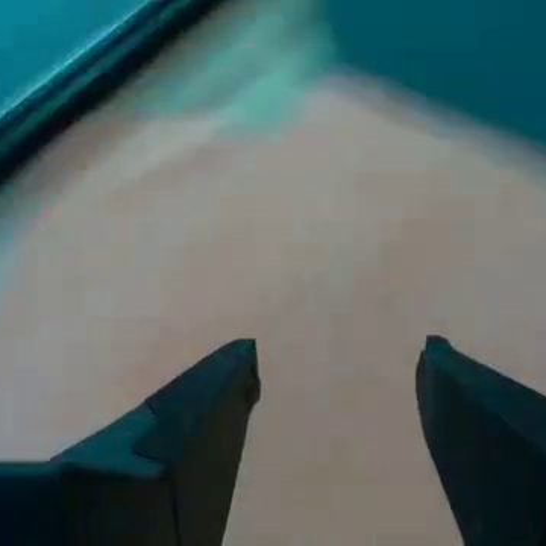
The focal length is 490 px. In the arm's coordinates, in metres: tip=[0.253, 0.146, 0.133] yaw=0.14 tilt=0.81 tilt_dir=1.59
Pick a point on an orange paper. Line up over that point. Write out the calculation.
Orange paper: pixel (325, 228)
Going straight down, the gripper lands at: (270, 447)
Offset right in the picture ≈ 0.031 m
Offset up in the picture ≈ 0.124 m
Picture right, in the arm's axes = (cos(yaw), sin(yaw)) = (cos(0.14), sin(0.14)) = (0.990, 0.140)
Picture up, in the arm's axes = (-sin(yaw), cos(yaw)) = (-0.140, 0.990)
Move = offset right * picture right + offset up * picture up = 0.031 * (0.990, 0.140) + 0.124 * (-0.140, 0.990) = (0.013, 0.127) m
Goal = tip + move = (0.253, 0.146) + (0.013, 0.127) = (0.266, 0.273) m
Length of the move = sqrt(0.013^2 + 0.127^2) = 0.128 m
Already lined up (within 0.02 m)? 0.128 >= 0.02, so no
